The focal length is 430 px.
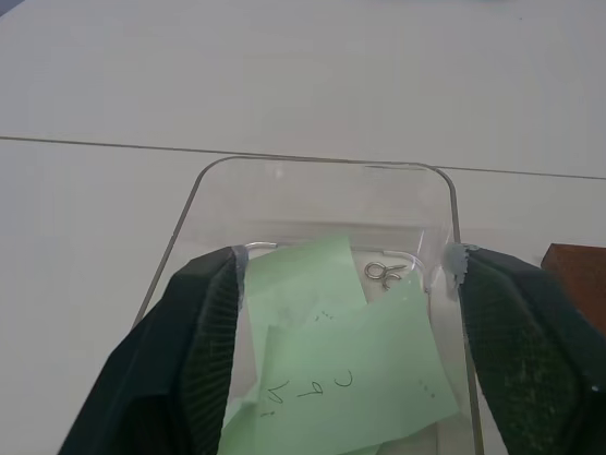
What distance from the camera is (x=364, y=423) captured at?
156 millimetres

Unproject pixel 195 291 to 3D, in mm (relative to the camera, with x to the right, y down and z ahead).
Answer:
(-19, 11, 76)

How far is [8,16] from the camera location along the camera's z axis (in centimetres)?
46.5

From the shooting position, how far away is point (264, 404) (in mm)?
163

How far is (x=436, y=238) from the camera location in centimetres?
21.8

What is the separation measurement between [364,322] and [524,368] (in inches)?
4.67

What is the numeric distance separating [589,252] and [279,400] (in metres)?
0.151

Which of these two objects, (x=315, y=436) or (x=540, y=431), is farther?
(x=315, y=436)

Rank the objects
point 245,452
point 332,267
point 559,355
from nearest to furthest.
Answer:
point 559,355 → point 245,452 → point 332,267

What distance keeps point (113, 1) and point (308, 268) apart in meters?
0.441

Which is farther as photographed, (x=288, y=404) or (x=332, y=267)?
(x=332, y=267)

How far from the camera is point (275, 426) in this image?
0.516 ft

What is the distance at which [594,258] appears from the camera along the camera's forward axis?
187 mm

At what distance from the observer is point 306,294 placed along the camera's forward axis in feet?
0.637

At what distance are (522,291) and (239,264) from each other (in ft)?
0.195

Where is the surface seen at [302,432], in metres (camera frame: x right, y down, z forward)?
(0.000, 0.074, 0.155)

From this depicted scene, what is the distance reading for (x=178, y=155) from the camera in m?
0.273

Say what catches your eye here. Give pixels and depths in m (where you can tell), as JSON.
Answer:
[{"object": "clear box", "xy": [324, 164]}, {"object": "small metal clip", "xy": [382, 274], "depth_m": 0.203}]
